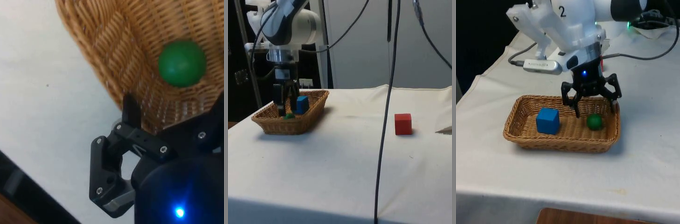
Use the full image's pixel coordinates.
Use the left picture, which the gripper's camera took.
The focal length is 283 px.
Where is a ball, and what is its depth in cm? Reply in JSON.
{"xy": [182, 63], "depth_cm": 24.9}
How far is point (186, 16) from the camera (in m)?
0.255
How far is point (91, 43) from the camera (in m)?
0.231
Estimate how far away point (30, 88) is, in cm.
36.6
